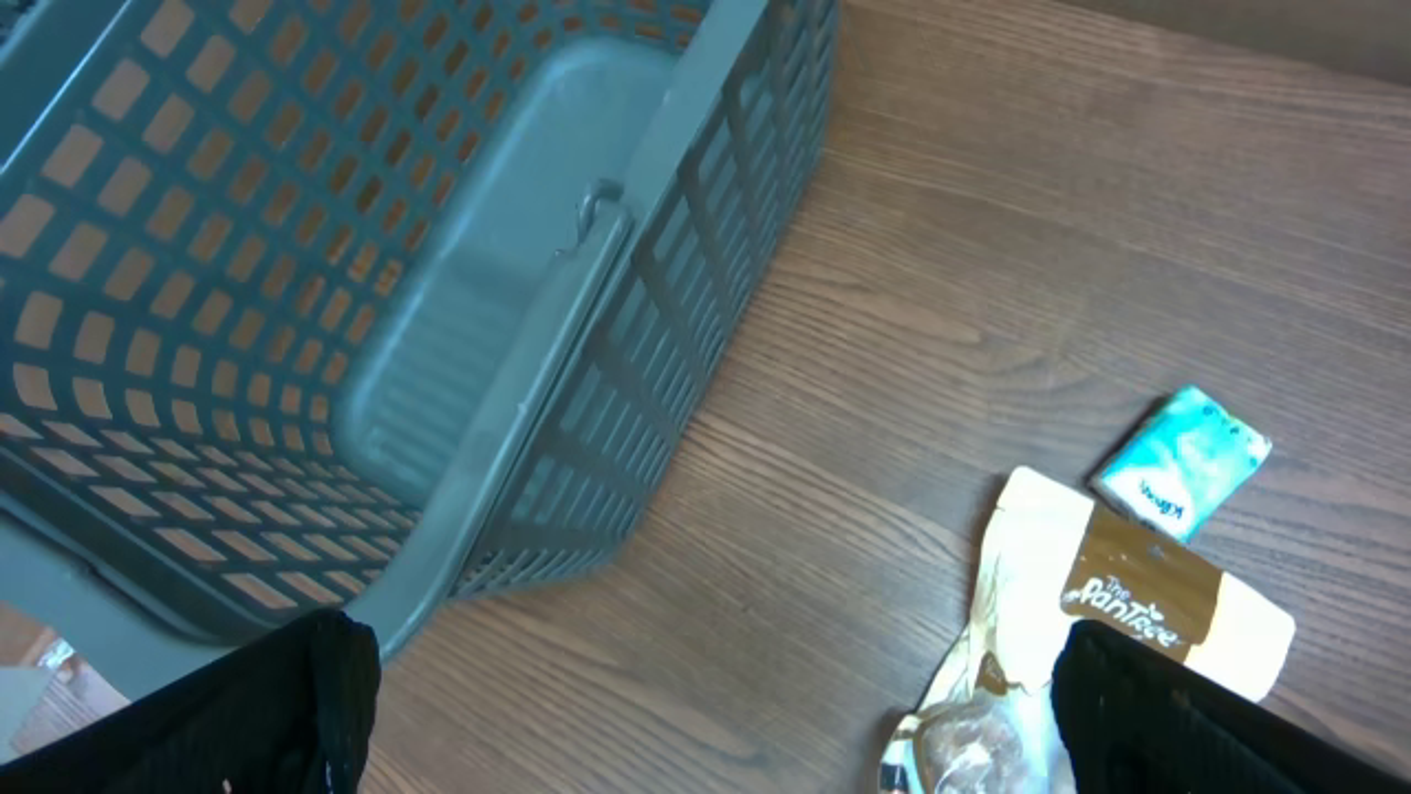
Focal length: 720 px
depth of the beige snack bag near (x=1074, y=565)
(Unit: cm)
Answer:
35.8 centimeters
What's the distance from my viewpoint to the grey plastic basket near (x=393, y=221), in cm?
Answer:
47.2 centimeters
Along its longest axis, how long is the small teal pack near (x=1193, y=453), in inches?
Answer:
3.0 inches
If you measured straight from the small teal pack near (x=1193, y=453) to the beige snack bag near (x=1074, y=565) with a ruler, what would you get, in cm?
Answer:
9.3 centimeters
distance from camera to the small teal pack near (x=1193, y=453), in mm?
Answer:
377 millimeters
